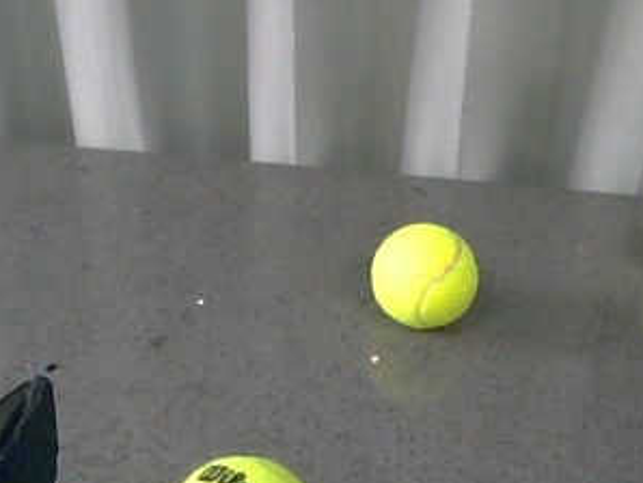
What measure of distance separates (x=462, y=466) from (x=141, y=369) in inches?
7.67

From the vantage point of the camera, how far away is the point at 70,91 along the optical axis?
0.753 meters

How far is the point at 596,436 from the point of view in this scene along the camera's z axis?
478mm

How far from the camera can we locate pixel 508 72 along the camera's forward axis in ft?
2.240

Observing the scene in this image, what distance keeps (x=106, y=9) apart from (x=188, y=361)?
322 millimetres

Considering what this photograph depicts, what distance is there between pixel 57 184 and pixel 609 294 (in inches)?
17.24

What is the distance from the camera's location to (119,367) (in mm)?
513

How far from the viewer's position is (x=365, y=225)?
2.177 ft

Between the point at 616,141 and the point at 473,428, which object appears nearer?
the point at 473,428

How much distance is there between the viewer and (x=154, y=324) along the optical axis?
55.1 cm

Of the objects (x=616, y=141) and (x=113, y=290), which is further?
(x=616, y=141)

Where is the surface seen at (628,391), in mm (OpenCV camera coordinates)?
(183, 89, 513)

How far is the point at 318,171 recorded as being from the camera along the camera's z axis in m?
0.739

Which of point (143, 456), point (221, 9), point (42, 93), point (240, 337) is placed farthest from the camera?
point (42, 93)

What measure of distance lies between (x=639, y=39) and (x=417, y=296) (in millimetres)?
289

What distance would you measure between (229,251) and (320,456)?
0.685ft

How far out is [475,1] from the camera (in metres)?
0.644

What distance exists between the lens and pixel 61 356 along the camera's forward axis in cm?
52.1

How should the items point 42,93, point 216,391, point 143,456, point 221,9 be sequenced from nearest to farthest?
point 143,456 < point 216,391 < point 221,9 < point 42,93

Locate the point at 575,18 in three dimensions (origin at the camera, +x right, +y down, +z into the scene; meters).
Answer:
(0.196, -0.173, 0.663)

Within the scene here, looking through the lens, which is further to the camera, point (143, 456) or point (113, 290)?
point (113, 290)

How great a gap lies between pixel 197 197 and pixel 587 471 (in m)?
0.374

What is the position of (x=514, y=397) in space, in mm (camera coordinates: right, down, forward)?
(113, 91, 503)
